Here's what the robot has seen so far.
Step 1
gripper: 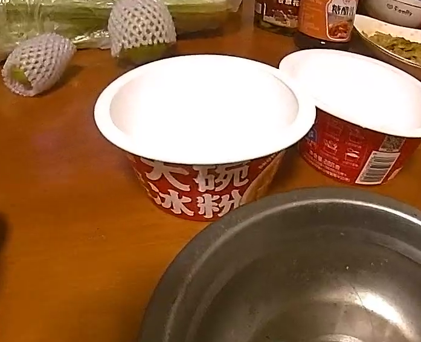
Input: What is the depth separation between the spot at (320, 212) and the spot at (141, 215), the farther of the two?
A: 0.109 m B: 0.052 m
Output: B
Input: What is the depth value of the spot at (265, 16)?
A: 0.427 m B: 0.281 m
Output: A
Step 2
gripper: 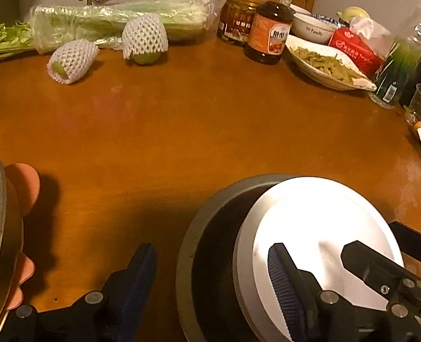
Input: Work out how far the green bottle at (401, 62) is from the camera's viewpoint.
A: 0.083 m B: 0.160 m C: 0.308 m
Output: C
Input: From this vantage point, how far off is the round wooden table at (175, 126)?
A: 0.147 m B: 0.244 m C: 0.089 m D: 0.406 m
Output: B
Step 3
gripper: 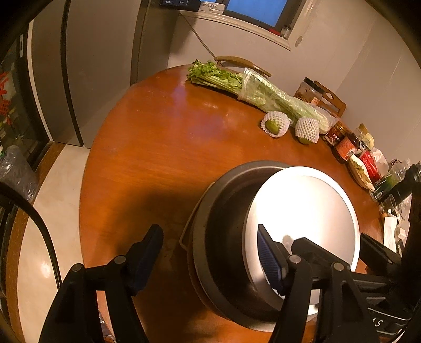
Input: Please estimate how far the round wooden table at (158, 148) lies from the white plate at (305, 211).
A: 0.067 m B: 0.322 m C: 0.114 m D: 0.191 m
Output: D
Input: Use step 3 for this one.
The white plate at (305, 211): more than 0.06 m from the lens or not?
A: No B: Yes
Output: B
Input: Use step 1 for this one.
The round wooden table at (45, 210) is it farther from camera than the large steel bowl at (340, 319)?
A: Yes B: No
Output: A
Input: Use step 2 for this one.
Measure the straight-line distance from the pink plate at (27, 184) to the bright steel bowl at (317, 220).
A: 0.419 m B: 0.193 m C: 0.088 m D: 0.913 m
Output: B
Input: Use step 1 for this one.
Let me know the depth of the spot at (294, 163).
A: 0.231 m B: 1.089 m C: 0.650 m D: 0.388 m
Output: A
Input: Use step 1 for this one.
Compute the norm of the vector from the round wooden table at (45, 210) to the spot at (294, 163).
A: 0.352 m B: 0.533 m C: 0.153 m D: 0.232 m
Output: C
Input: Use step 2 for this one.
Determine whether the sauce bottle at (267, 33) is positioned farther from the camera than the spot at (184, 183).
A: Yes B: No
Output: A
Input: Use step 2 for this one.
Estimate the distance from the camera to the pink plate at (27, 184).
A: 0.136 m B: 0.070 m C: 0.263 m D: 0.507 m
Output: A
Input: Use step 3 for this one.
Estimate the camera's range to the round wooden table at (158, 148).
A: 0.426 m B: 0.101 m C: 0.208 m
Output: C
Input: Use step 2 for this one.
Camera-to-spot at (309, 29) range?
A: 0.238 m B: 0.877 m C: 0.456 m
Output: C
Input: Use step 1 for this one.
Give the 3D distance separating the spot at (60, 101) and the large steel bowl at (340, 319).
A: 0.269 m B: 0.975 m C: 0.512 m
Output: A
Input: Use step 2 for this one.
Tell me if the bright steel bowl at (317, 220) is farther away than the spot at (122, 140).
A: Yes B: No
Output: B
